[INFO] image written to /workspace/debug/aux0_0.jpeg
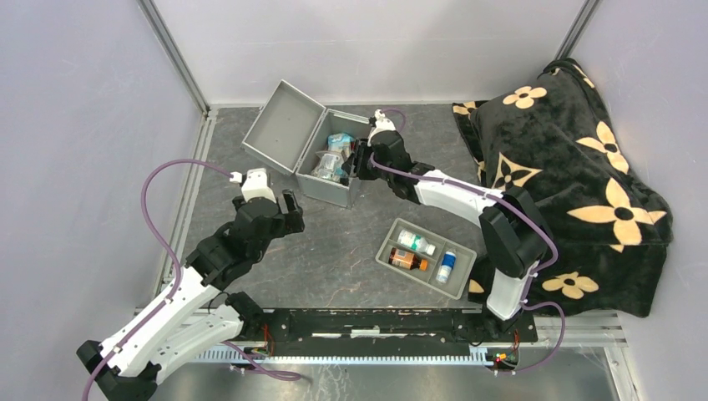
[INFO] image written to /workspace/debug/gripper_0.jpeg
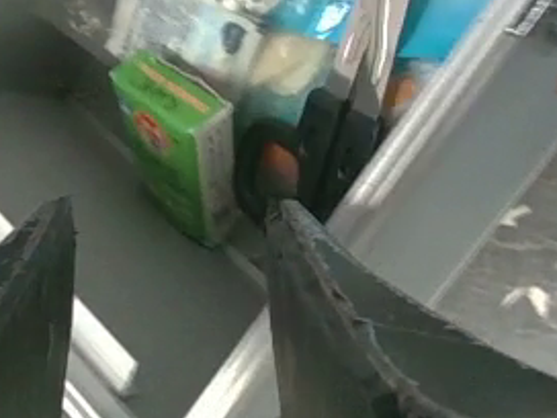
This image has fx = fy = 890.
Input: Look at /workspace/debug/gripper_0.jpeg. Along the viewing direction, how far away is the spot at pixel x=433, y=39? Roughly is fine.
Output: 22 cm.
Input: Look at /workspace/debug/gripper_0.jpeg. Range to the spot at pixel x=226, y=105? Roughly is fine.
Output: 24 cm.
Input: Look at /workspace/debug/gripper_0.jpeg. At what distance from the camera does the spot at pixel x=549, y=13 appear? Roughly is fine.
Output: 15 cm.
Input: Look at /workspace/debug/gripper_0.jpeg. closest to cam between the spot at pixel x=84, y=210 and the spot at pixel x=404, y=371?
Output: The spot at pixel x=404, y=371.
